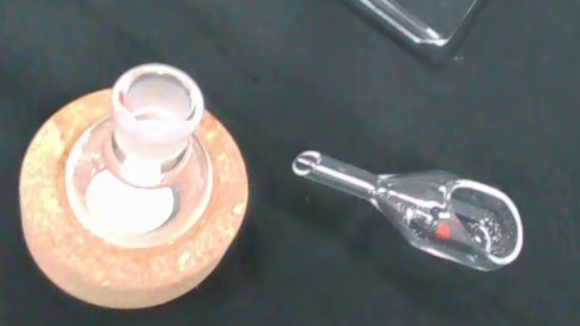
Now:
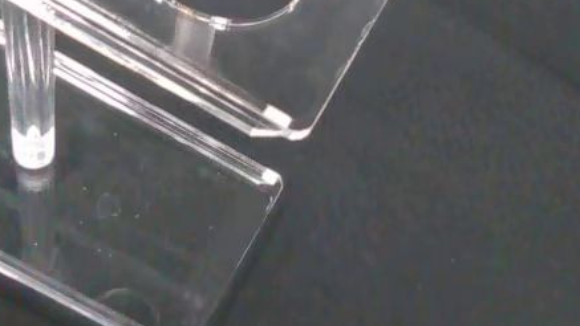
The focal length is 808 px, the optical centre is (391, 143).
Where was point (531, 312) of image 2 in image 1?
out of view
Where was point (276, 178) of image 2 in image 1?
out of view
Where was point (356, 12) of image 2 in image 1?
out of view
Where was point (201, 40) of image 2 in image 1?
out of view
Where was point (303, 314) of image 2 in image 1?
[528, 43]
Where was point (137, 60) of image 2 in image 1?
out of view
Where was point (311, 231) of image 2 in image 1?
out of view
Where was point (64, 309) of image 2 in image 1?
out of view
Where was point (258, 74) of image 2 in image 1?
out of view
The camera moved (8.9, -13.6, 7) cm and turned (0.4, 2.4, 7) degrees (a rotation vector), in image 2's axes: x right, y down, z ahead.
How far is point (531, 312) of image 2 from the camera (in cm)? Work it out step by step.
Match in image 1: out of view, so can't triangulate
Depth by eye ~ 41.2 cm
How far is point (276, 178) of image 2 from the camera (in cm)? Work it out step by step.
Match in image 1: out of view, so can't triangulate
Depth by eye ~ 39.4 cm
